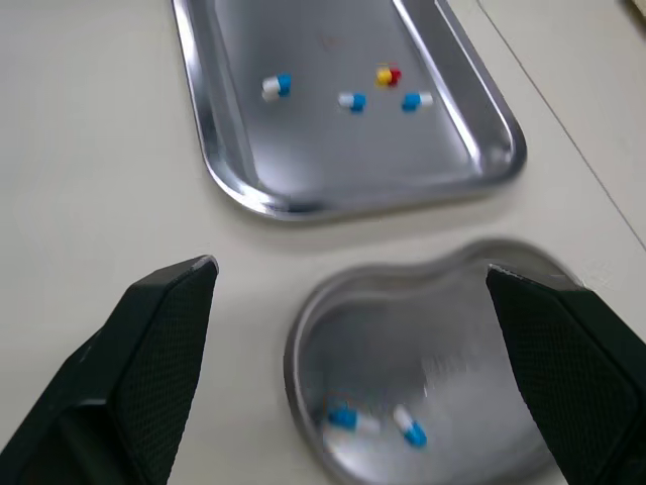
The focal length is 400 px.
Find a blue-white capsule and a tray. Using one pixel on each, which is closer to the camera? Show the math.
Blue-white capsule: at (353, 101), depth ≈ 26.6 cm
Tray: at (277, 172), depth ≈ 23.3 cm
Comparison: 23.3 < 26.6
Closer: tray
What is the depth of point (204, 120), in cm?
21.1
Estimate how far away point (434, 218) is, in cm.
24.4
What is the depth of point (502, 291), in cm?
9.8
